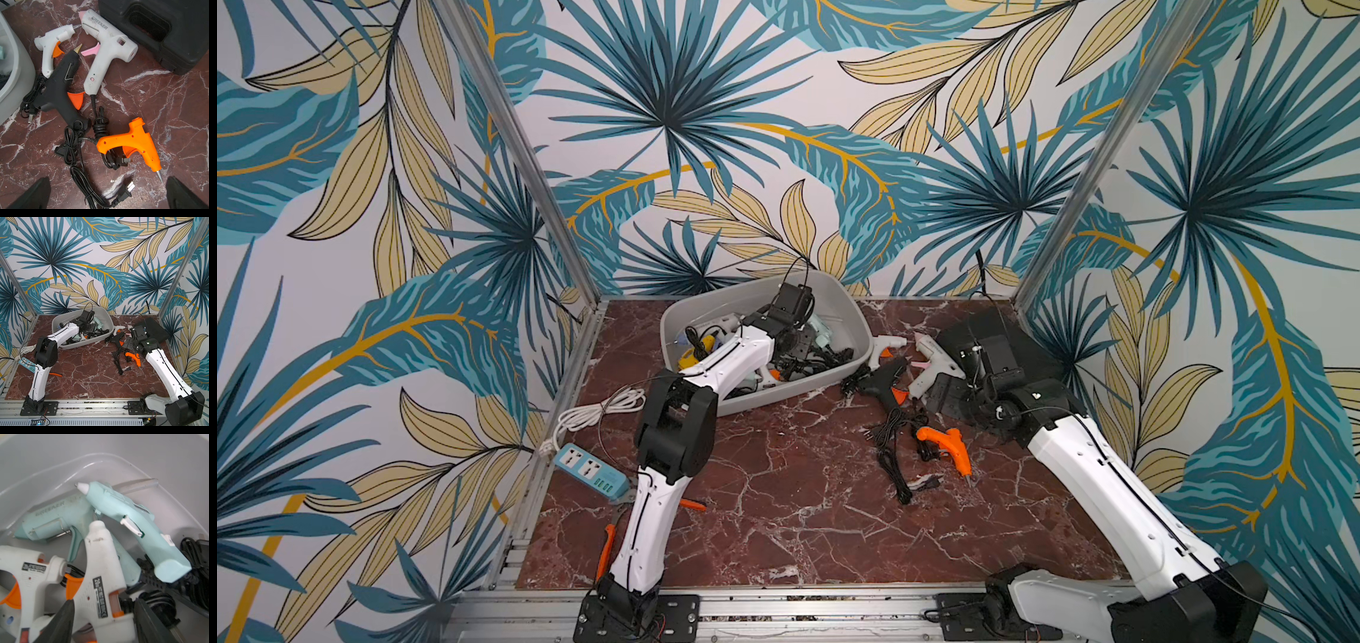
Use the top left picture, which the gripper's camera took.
Find the left/right offset of the black glue gun at pixel 58,84 relative to the tips of the gripper. Answer: left by 4.3 inches
Is the orange glue gun at pixel 135,140 inside 4 inches of the manipulator's finger tips? Answer: no
How deep is the matte black hard case at pixel 193,39 relative to the fingertips, in the gripper's pointing direction? Answer: 7.4 inches
how much further forward from the fingertips to the small white glue gun at pixel 50,42 Answer: 11.1 inches
